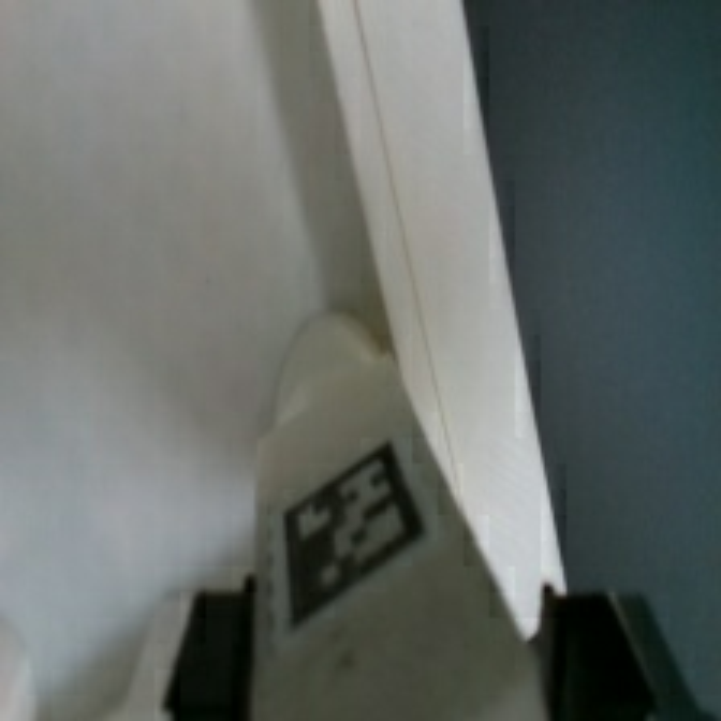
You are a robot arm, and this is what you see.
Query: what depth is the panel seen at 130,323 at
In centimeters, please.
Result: 13.5
